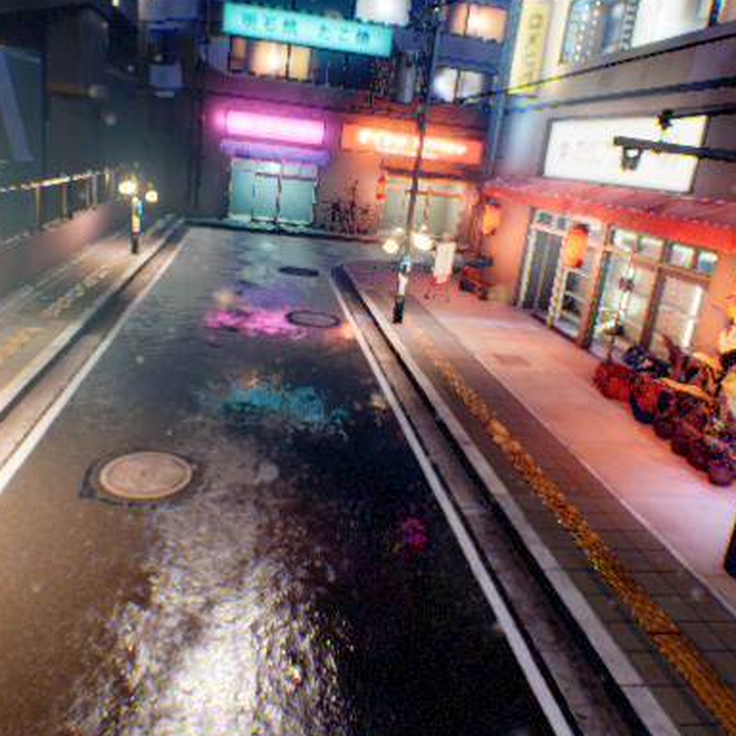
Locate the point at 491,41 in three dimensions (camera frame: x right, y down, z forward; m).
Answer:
(6.02, -16.06, 28.59)

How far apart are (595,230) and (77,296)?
13147mm

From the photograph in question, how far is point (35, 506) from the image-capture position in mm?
6591

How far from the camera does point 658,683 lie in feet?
17.6

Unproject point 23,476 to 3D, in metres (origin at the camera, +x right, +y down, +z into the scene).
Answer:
(-3.97, 1.21, 7.08)

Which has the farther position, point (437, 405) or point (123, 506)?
point (437, 405)

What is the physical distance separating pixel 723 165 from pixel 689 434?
4746mm

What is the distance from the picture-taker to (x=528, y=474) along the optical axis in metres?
8.41

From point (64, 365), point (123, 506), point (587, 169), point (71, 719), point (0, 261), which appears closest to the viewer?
point (71, 719)

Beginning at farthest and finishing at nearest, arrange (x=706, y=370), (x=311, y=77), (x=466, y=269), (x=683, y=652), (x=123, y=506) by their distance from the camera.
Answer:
(x=311, y=77) → (x=466, y=269) → (x=706, y=370) → (x=123, y=506) → (x=683, y=652)

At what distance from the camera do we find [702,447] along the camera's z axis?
9.29 meters

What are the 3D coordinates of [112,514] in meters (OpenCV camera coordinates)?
(-2.75, 1.52, 6.66)

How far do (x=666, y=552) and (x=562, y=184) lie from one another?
10338 millimetres

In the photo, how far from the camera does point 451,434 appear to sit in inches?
367

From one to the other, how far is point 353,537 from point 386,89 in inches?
1049

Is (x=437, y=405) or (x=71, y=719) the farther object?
(x=437, y=405)

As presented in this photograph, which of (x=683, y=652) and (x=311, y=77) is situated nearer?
(x=683, y=652)

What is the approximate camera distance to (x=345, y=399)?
413 inches

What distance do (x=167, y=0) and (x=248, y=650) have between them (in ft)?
96.6

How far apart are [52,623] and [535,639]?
13.6ft

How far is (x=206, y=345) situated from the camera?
12.1m

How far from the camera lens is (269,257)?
2200 centimetres

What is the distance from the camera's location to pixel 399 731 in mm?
4825
